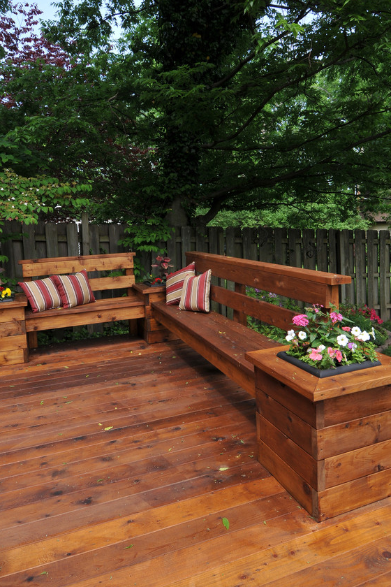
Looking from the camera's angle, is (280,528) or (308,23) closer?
(280,528)

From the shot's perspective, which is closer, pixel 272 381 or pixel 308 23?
pixel 272 381

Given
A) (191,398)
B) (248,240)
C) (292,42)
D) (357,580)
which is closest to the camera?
(357,580)

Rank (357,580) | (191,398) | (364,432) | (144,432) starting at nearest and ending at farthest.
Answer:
(357,580) < (364,432) < (144,432) < (191,398)

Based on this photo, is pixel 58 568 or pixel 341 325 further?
pixel 341 325

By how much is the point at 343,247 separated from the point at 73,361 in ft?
13.8

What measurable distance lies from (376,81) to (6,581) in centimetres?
542

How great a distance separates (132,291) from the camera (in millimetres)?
4722

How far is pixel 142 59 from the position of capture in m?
5.53

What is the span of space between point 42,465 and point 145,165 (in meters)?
4.55

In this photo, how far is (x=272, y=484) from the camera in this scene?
204 centimetres

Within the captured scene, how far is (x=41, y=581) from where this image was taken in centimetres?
153

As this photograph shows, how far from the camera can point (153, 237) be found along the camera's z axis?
16.2 ft

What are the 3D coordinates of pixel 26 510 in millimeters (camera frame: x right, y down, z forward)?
(-770, 982, 1928)

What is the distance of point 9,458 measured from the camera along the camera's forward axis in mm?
2358

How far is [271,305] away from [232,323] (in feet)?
2.33

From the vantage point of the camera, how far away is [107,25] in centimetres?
594

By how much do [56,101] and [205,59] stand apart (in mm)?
1910

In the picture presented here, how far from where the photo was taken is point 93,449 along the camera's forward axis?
2408mm

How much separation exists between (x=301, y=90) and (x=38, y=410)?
4.66m

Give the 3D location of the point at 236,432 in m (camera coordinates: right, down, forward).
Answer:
(0.24, 0.83, 2.53)

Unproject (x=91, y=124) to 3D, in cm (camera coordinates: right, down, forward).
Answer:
(-121, -197, 473)

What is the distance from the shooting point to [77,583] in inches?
59.7
